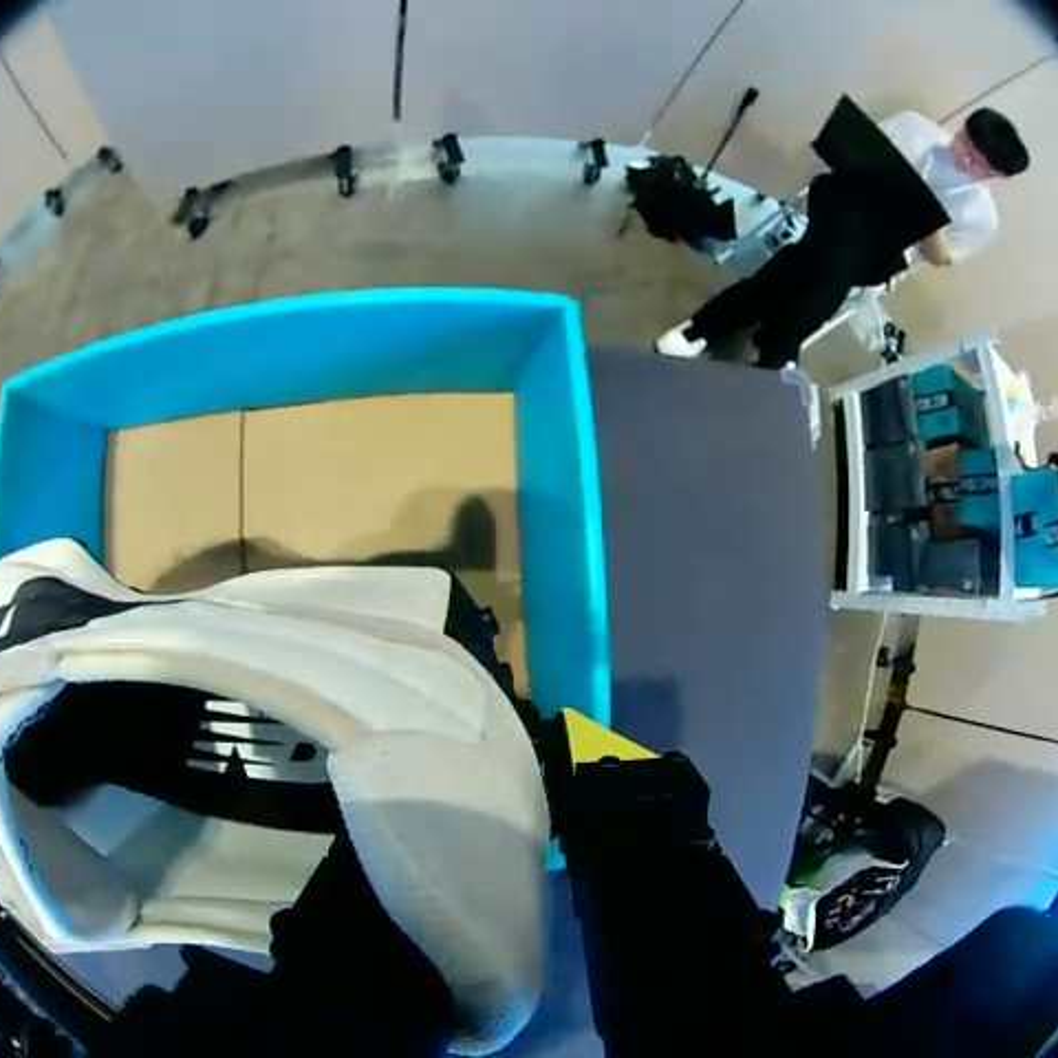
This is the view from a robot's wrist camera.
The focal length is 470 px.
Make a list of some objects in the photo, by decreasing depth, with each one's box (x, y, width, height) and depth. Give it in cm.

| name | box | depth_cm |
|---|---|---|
| black bag | [626, 156, 110, 91] | 119.4 |
| brown cardboard sheet | [242, 392, 285, 296] | 32.4 |
| brown cardboard sheet | [106, 412, 136, 181] | 28.2 |

